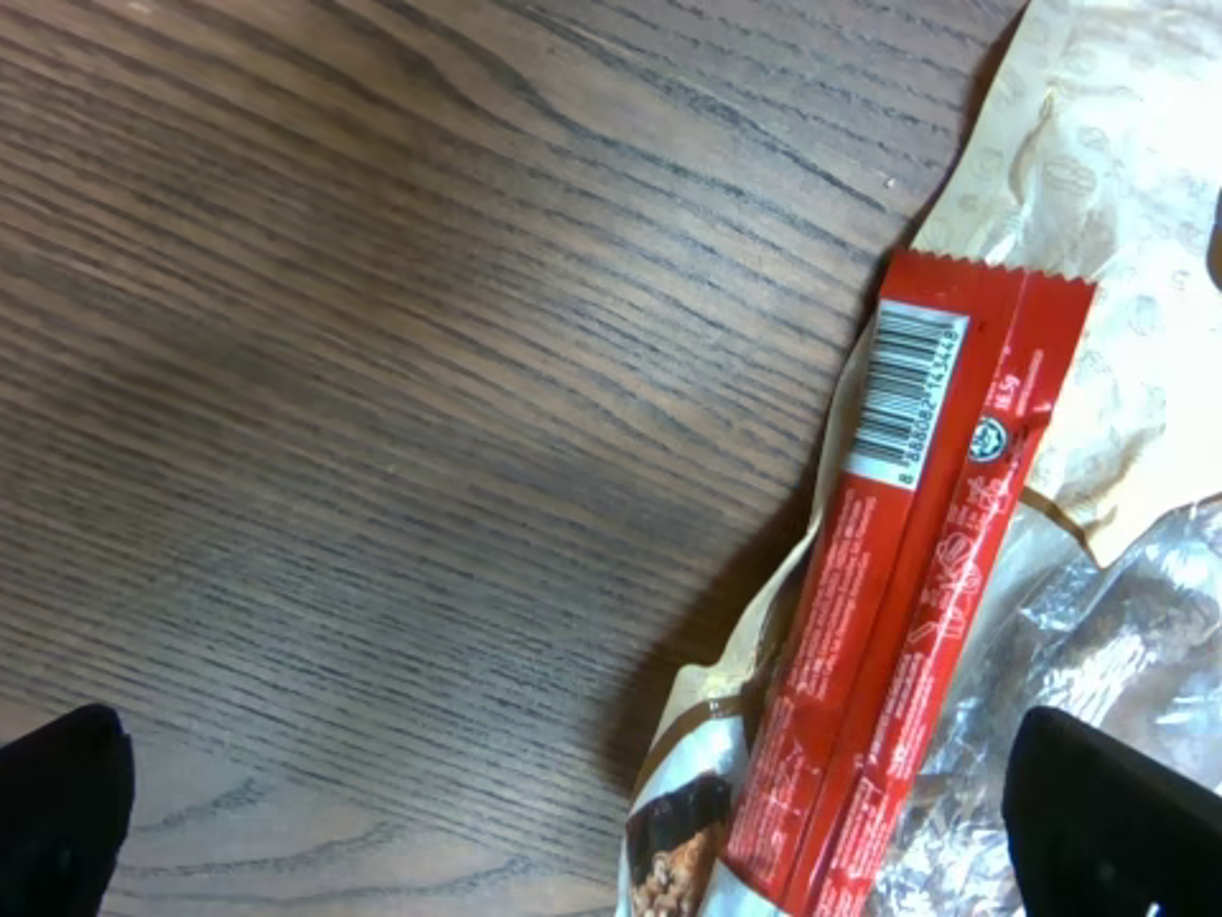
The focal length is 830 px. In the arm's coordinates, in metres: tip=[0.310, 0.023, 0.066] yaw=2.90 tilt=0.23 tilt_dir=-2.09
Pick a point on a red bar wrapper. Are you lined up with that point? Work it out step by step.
Red bar wrapper: pixel (953, 304)
Spot straight below the gripper: (530, 540)
Gap right in the picture ≈ 0.076 m
Gap up in the picture ≈ 0.048 m
Picture right, in the arm's axes = (cos(yaw), sin(yaw)) = (cos(2.90), sin(2.90)) = (-0.971, 0.239)
Picture up, in the arm's axes = (-sin(yaw), cos(yaw)) = (-0.239, -0.971)
Move = gap right · picture right + gap up · picture up = 0.076 · (-0.971, 0.239) + 0.048 · (-0.239, -0.971) = (-0.085, -0.028) m
New position = tip + move = (0.310, 0.023) + (-0.085, -0.028) = (0.225, -0.005) m
Distance to move = √((-0.085)² + (-0.028)²) = 0.089 m
Lined up (within 0.02 m)? 0.089 ≥ 0.02, so no
